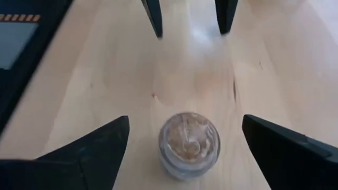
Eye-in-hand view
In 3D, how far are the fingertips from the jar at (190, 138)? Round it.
It's 0.01 metres.

